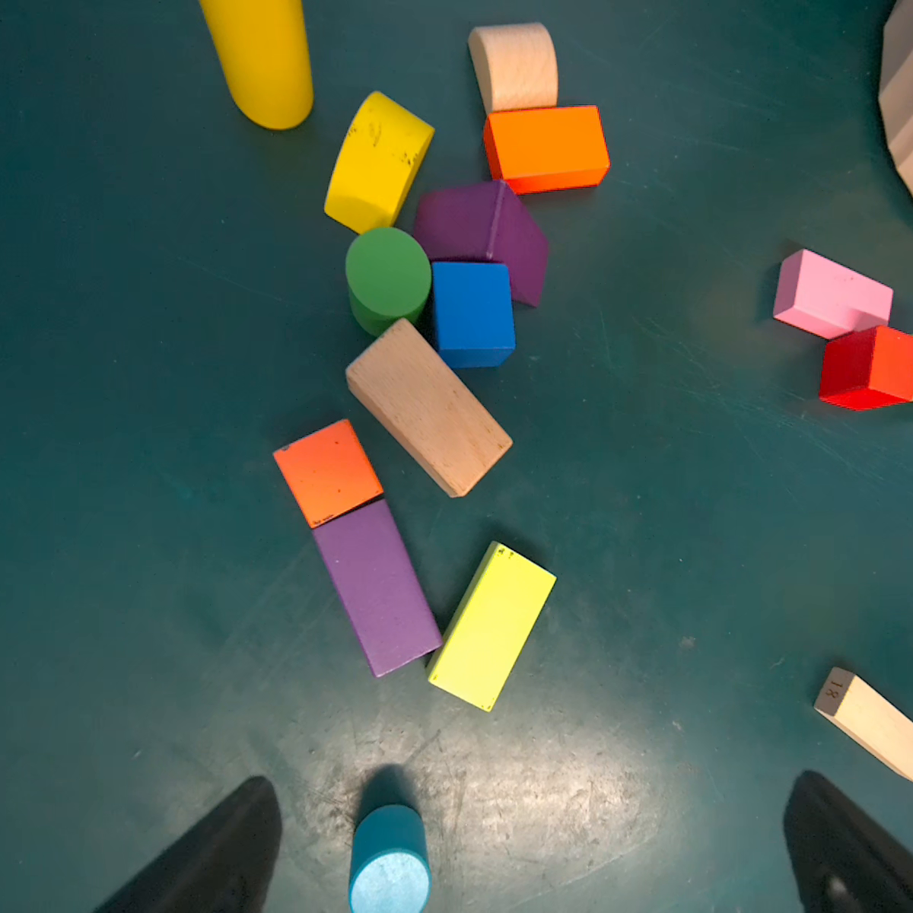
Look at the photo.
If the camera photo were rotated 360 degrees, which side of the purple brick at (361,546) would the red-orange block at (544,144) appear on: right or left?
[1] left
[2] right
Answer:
2
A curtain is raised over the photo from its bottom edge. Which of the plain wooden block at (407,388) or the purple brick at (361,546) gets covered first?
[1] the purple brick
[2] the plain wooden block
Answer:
1
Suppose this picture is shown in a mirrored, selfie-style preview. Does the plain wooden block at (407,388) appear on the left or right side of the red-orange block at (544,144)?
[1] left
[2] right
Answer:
2
